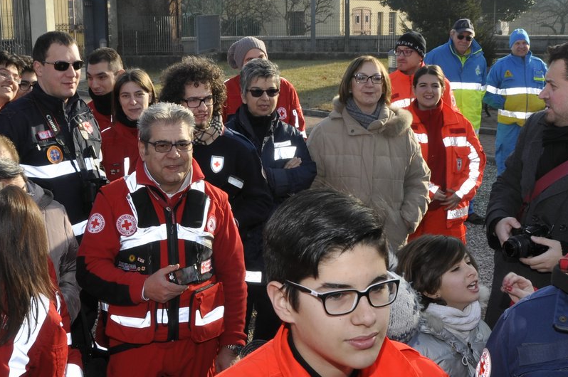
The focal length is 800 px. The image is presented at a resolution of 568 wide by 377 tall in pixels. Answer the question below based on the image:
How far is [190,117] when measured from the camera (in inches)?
148

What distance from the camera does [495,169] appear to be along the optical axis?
1206cm

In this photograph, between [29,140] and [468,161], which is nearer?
[29,140]

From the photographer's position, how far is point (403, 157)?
5200 millimetres

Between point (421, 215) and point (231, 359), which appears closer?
point (231, 359)

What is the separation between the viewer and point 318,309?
1882mm

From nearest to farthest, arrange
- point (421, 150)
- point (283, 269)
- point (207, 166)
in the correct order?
point (283, 269) → point (207, 166) → point (421, 150)

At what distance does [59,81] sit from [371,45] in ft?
84.0

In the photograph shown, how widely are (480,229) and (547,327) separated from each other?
713 centimetres

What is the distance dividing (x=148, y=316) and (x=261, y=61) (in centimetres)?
224

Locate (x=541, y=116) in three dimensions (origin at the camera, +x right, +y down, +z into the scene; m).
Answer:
(1.24, -0.34, 3.95)

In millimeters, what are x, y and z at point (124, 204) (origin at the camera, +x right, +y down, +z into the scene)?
(-745, 75, 3692)

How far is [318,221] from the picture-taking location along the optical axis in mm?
1928

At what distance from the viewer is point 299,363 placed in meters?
1.90

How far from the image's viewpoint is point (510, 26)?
113ft

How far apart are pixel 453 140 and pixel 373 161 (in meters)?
1.53

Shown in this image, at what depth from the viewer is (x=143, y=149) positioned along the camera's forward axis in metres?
3.68

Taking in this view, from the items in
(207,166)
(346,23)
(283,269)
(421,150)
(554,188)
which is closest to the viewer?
(283,269)

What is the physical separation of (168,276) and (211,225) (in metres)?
0.36

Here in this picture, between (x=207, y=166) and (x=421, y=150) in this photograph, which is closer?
(x=207, y=166)

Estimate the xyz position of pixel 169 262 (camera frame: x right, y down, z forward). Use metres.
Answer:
(-0.53, 0.34, 3.67)

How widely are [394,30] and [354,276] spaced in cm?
4091

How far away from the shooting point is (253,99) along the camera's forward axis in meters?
5.13
